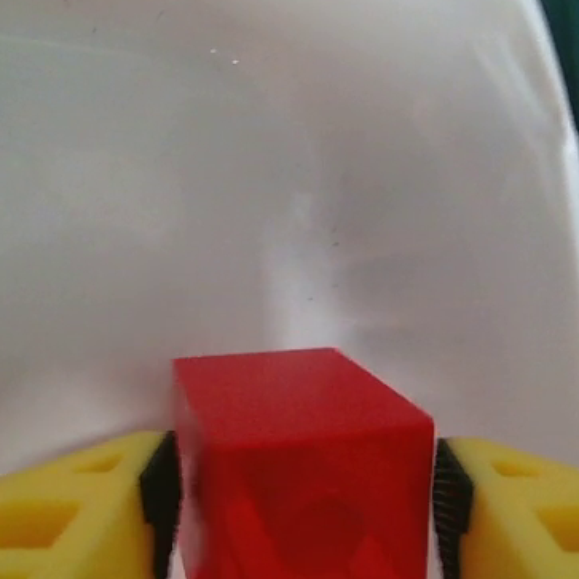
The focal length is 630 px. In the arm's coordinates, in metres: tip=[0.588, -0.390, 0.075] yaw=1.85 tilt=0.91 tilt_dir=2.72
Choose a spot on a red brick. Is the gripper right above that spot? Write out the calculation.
Red brick: at (297, 463)
Where the gripper would land: (307, 465)
Offset right in the picture ≈ -0.008 m
Offset up in the picture ≈ 0.002 m
Picture right, in the arm's axes = (cos(yaw), sin(yaw)) = (cos(1.85), sin(1.85)) = (-0.276, 0.961)
Picture up, in the arm's axes = (-sin(yaw), cos(yaw)) = (-0.961, -0.276)
Move = offset right · picture right + offset up · picture up = -0.008 · (-0.276, 0.961) + 0.002 · (-0.961, -0.276) = (0.000, -0.008) m
New position = tip + move = (0.588, -0.390) + (0.000, -0.008) = (0.588, -0.398) m
Length of the move = √(0.000² + (-0.008)²) = 0.008 m
Lined up (within 0.02 m)? 0.008 < 0.02, so yes
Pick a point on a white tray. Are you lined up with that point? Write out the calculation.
White tray: at (42, 88)
Where the gripper would land: (307, 465)
Offset right in the picture ≈ -0.032 m
Offset up in the picture ≈ 0.064 m
Picture right, in the arm's axes = (cos(yaw), sin(yaw)) = (cos(1.85), sin(1.85)) = (-0.276, 0.961)
Picture up, in the arm's axes = (-sin(yaw), cos(yaw)) = (-0.961, -0.276)
Move = offset right · picture right + offset up · picture up = -0.032 · (-0.276, 0.961) + 0.064 · (-0.961, -0.276) = (-0.053, -0.048) m
New position = tip + move = (0.588, -0.390) + (-0.053, -0.048) = (0.535, -0.438) m
Length of the move = √((-0.053)² + (-0.048)²) = 0.072 m
Lined up (within 0.02 m)? 0.072 ≥ 0.02, so no
